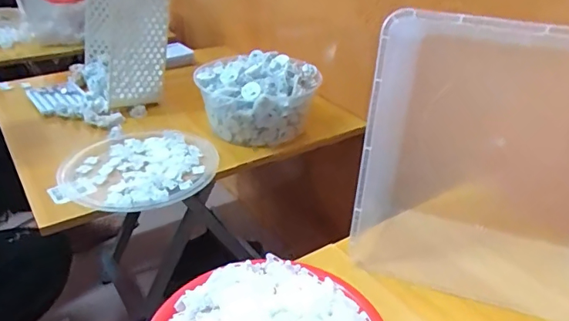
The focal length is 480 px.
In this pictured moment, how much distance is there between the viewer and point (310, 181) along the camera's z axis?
5.808ft

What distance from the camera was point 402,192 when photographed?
2.300ft

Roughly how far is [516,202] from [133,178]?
538mm

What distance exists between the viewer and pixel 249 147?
0.84m

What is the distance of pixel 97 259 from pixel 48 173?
2.004 feet

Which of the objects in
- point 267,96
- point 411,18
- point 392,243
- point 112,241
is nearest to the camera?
point 411,18

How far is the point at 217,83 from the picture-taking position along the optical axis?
858 mm

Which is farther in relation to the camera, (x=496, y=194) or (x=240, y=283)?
(x=496, y=194)

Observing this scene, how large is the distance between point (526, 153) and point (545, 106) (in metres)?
0.07

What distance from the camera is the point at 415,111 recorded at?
643 mm

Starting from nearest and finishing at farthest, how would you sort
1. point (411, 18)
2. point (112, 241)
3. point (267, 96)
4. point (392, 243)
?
1. point (411, 18)
2. point (392, 243)
3. point (267, 96)
4. point (112, 241)

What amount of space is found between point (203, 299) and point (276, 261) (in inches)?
3.66

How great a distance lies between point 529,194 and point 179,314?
46.5cm

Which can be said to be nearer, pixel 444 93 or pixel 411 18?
pixel 411 18

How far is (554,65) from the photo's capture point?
22.38 inches

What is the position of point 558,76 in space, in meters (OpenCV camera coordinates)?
(0.327, -0.100, 0.572)

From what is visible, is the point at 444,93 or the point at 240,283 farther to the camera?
the point at 444,93

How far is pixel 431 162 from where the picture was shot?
664 millimetres

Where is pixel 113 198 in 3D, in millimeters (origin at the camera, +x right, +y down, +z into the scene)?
(-236, 53, 662)

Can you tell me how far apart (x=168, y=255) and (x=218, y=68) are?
59.7cm

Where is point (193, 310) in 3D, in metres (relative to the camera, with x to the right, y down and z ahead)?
(-0.093, 0.153, 0.488)

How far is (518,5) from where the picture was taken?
0.91 m

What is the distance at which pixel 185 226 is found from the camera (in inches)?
46.51
